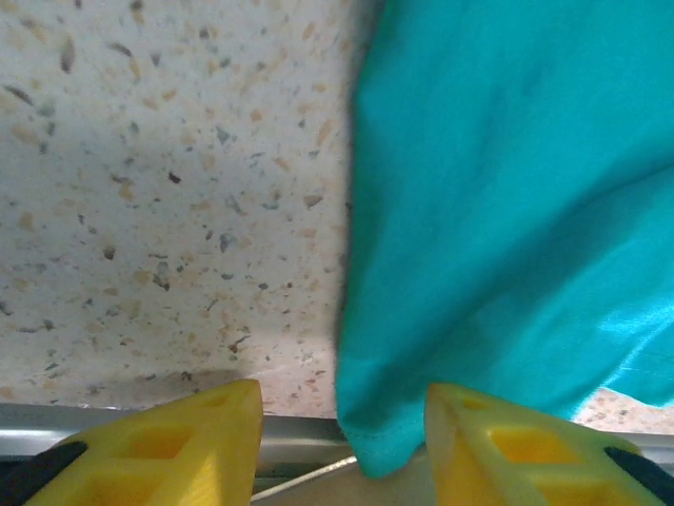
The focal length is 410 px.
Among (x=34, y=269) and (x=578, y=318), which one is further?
(x=578, y=318)

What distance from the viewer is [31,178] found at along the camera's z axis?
66mm

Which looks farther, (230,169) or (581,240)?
(581,240)

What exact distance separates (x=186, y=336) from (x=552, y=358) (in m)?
0.09

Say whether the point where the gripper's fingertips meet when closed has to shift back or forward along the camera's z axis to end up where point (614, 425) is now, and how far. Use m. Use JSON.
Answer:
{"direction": "forward", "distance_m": 0.065}

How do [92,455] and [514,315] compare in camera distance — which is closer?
[92,455]

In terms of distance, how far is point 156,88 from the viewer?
65 millimetres

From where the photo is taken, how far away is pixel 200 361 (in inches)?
3.67

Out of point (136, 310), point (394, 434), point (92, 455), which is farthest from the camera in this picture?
point (394, 434)

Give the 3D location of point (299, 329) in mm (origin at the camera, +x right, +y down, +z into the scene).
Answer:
(-9, 18, 96)

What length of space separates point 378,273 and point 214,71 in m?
0.05

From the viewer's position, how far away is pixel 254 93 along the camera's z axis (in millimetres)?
68

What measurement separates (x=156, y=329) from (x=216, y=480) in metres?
0.04

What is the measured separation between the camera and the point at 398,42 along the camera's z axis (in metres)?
0.07

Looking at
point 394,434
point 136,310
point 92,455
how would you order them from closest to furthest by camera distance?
1. point 92,455
2. point 136,310
3. point 394,434

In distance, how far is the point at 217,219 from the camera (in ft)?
0.26

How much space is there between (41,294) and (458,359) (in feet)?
0.30

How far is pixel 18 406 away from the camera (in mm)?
87

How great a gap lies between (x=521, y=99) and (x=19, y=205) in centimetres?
9.3

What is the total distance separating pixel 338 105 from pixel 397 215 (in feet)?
0.08

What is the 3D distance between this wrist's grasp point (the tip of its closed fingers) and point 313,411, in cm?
2.2

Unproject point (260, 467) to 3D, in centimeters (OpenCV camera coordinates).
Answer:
(-2.2, 6.1, 11.5)

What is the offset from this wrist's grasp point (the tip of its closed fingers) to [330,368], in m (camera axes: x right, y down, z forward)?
(-0.003, -0.005, 0.012)

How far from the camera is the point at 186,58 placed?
0.208ft

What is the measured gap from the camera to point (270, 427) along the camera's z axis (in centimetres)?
10.9

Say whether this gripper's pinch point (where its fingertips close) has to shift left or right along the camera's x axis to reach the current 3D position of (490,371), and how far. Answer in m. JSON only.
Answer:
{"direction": "right", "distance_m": 0.036}

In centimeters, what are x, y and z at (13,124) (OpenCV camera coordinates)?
(-5.0, -2.0, 6.2)
